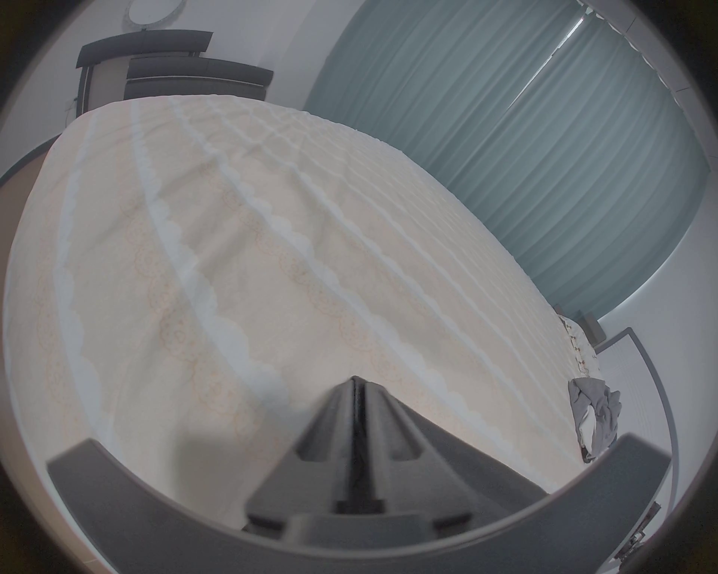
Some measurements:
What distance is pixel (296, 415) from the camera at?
Roughly 7.8 cm

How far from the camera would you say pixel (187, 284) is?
Roughly 8.4 cm

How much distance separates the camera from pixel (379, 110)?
Roughly 121.4 cm

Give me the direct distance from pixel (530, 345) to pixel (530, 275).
Roughly 130.6 cm

